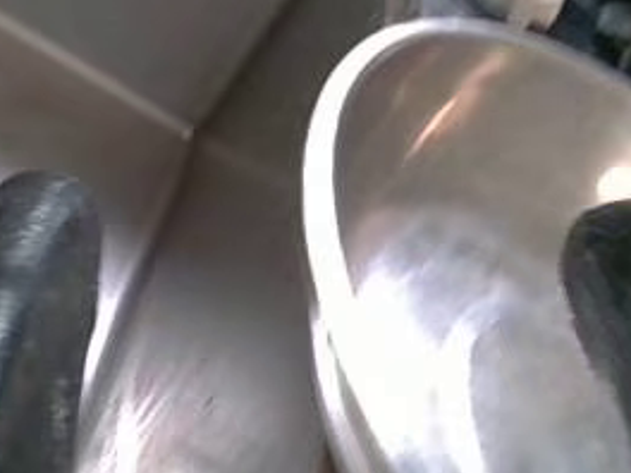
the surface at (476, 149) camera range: 21 cm
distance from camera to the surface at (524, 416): 18 cm
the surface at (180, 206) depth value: 47 cm
